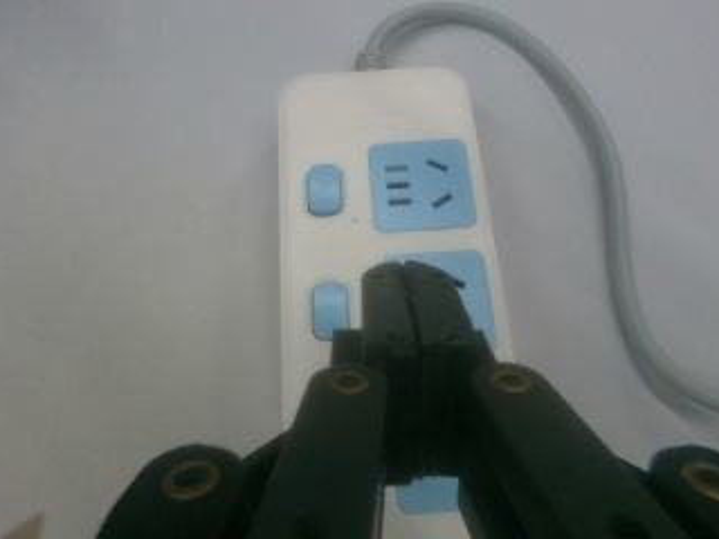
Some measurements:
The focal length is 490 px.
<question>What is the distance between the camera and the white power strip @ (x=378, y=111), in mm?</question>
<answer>Roughly 177 mm.</answer>
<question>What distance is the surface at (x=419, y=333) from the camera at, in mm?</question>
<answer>Roughly 83 mm.</answer>
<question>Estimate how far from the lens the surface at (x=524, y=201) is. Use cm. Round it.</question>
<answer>Roughly 20 cm.</answer>
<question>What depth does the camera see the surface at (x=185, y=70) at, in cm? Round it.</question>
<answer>Roughly 22 cm.</answer>
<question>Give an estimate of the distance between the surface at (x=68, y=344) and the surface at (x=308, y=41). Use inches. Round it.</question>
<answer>Roughly 6 in.</answer>
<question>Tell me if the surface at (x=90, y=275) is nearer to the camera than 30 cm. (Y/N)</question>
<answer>Y.</answer>
